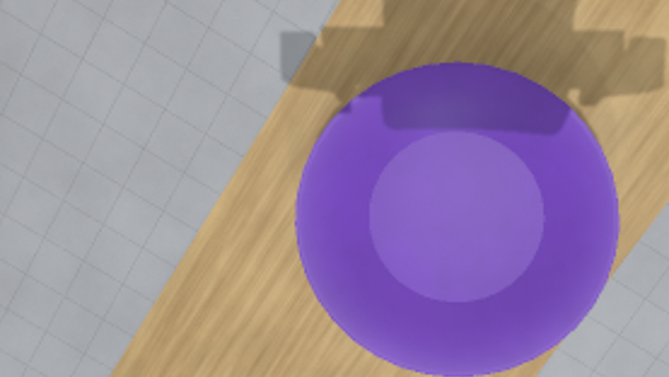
Input: Can you tell how far the plate near [457, 218] is from the camera? (Unit: cm)
Output: 39.8 cm
Input: What depth does the camera see the spot at pixel [431, 228] at? (Unit: cm)
Output: 40.2 cm
Input: Compute the depth of the spot at pixel [20, 27] in camera coordinates. (Unit: cm)
Output: 42.5 cm
Input: Estimate the true distance between the spot at pixel [385, 129] and the plate near [457, 218]. (Unit: cm)
Output: 6.3 cm
